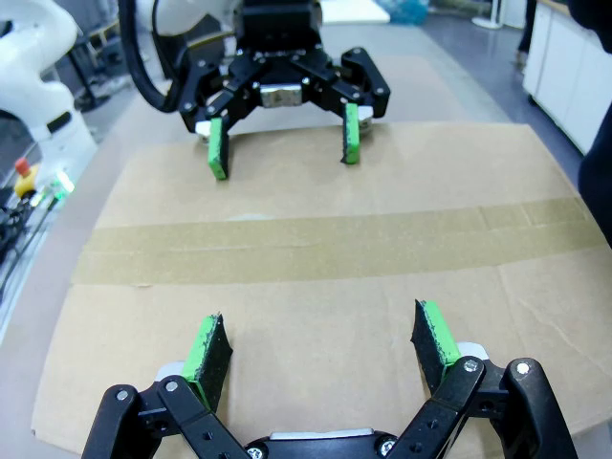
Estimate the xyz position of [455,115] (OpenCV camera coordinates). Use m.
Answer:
(0.222, -0.180, 0.463)

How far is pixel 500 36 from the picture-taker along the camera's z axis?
3161mm

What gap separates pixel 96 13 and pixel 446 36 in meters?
4.253

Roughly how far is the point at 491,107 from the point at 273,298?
7.829 ft

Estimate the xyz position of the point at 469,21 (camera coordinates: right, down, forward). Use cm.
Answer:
(210.6, -277.4, 354.3)

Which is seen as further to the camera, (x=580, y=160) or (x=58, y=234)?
(x=580, y=160)

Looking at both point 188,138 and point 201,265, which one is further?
point 188,138

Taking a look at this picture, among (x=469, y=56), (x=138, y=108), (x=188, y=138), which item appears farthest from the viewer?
(x=469, y=56)

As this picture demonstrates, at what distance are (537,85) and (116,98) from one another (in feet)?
11.877

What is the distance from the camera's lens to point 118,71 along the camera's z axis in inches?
122.64

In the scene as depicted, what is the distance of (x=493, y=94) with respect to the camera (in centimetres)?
216.8

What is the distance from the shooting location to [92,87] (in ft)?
9.418

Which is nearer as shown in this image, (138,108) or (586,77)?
(138,108)

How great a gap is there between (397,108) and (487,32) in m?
4.072

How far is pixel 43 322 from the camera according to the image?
0.946 ft

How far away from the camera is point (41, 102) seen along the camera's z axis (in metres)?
0.458

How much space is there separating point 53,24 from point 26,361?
0.597 metres

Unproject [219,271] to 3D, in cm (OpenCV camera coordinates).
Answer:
(-6.7, 2.7, 26.7)

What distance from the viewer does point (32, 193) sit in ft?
2.070

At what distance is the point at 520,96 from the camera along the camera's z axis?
215.1cm

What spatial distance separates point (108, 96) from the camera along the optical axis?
278.6 centimetres

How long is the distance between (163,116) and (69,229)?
264mm

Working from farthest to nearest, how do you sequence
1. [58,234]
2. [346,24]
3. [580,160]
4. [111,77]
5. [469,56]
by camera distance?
[111,77]
[469,56]
[580,160]
[346,24]
[58,234]
